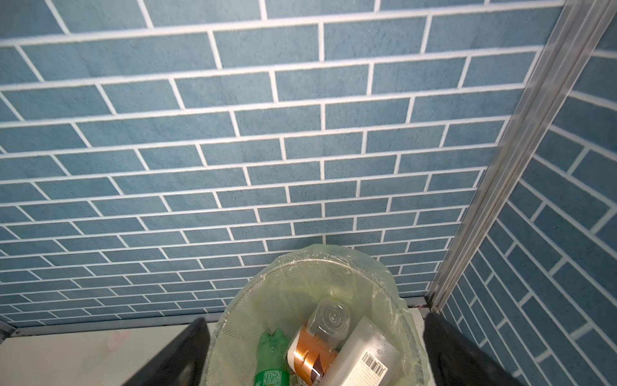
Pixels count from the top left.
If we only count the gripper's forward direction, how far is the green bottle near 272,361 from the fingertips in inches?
5.5
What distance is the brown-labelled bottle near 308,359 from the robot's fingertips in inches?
10.9
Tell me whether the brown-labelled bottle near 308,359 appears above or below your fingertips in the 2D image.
Below
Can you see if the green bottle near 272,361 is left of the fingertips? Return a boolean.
True
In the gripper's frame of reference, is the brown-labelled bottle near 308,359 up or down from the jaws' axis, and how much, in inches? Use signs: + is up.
-9.7
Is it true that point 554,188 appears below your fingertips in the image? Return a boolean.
False
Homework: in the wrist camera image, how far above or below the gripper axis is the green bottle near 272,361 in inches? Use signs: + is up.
-10.9
